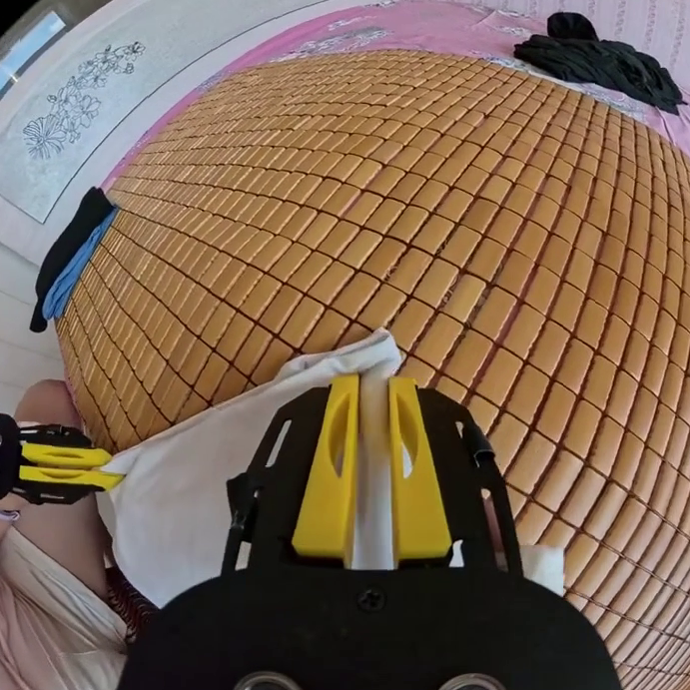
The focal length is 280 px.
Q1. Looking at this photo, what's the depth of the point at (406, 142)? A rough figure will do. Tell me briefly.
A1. About 281mm from the camera.

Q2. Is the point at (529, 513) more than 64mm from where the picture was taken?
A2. Yes.

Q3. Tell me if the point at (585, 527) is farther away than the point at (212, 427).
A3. No.

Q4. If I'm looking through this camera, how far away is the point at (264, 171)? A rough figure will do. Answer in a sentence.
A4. The point at (264, 171) sits about 333mm away.

